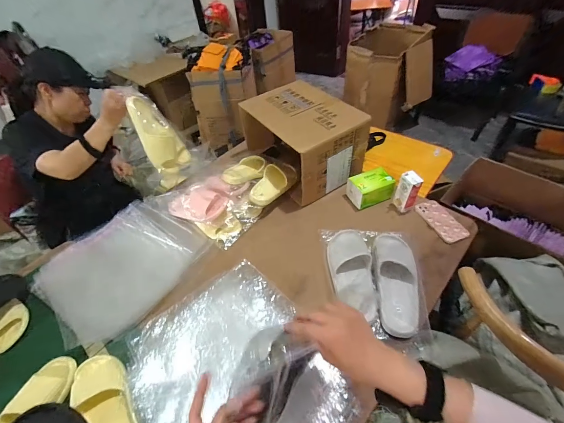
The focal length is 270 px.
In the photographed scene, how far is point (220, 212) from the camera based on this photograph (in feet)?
2.752

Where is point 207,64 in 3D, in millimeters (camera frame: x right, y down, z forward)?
(-453, -892, 1667)

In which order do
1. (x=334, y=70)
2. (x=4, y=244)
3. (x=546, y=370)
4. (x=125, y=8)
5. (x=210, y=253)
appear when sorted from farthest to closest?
(x=334, y=70), (x=125, y=8), (x=4, y=244), (x=210, y=253), (x=546, y=370)

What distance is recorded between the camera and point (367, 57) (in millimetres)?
1769

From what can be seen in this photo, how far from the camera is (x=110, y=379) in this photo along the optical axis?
606 mm

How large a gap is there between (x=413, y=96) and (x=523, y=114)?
624mm

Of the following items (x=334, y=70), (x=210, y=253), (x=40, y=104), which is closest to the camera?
(x=210, y=253)

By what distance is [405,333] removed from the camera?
645 mm

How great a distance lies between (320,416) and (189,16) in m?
2.601

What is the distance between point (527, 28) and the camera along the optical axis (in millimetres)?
1638

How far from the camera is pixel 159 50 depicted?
6.836ft

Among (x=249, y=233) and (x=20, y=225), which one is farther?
(x=20, y=225)

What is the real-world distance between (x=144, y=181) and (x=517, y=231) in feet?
5.304

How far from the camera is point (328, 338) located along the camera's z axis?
35.1 centimetres

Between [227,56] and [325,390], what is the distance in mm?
1785

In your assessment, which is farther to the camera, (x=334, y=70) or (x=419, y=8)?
(x=334, y=70)

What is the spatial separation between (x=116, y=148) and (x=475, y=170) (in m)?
1.580

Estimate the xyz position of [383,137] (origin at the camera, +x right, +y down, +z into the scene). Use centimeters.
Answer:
(42.1, -30.6, 114.1)

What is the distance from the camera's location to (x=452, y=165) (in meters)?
2.083

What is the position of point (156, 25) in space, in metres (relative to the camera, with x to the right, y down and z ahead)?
(-0.921, -1.360, 2.009)

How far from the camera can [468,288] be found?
64.5 cm

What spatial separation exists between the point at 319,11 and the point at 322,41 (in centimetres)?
22.5

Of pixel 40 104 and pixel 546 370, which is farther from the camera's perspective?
pixel 40 104
